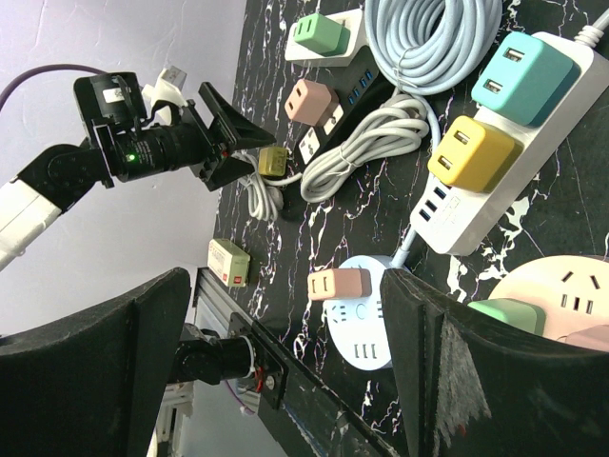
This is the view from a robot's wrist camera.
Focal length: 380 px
What's the length of the vector from the plug at (273, 162) to point (147, 403) in centimetres? No need to be exact. Spell it out.
Answer:
Forty-six centimetres
Depth difference? the plug at (273, 162) vs. point (349, 59). Give it in centimetres. No need to be exact. Spell it out.
Answer:
Fourteen centimetres
I want the one farther from the camera, point (410, 361) or point (24, 300).
Answer:
Point (24, 300)
Which is more close to camera, point (147, 403) or point (491, 40)?
Answer:
Point (147, 403)
